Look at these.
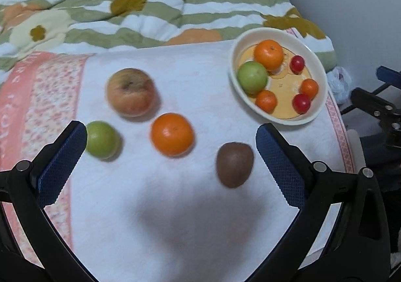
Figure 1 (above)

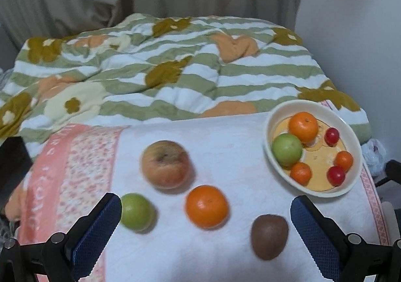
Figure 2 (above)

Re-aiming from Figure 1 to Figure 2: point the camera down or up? Up.
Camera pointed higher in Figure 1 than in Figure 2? No.
